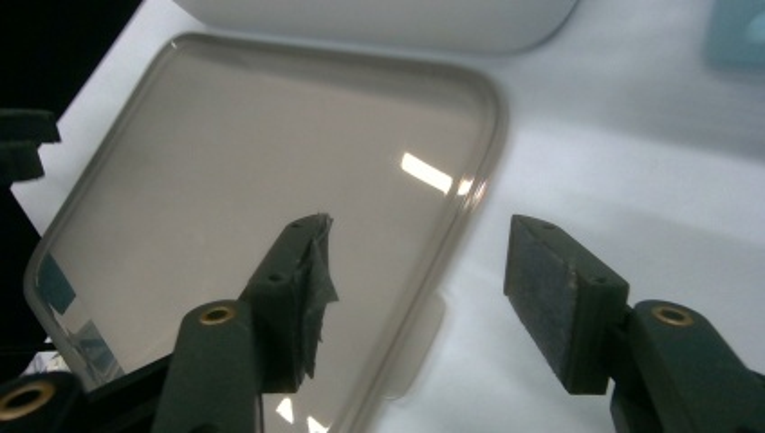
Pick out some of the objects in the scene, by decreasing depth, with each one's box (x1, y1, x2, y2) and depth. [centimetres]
- teal object: [38, 254, 76, 314]; 27.5 cm
- gray plastic tray: [25, 34, 507, 431]; 24.9 cm

